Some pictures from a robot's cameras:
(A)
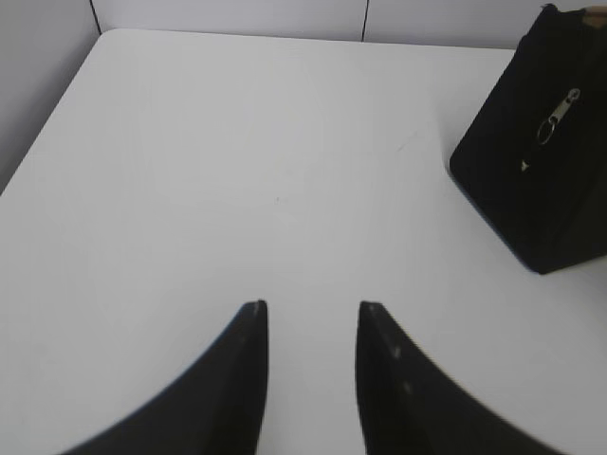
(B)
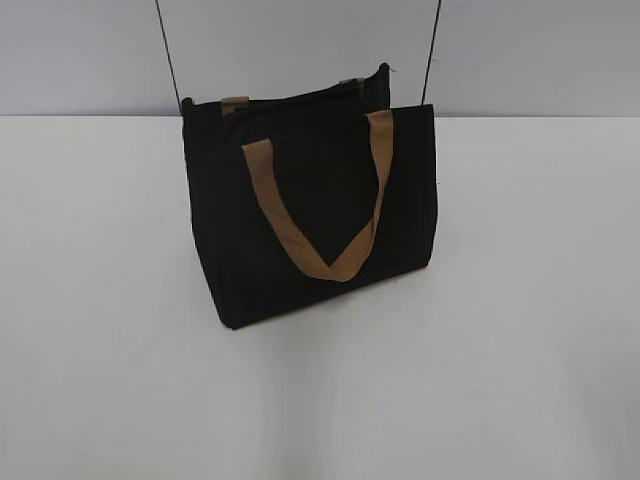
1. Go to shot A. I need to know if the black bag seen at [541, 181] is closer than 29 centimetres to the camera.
no
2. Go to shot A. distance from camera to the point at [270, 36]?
69.8 centimetres
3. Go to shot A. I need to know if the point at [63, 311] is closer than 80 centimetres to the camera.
yes
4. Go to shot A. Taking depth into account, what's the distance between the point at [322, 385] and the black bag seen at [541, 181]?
23.7 centimetres
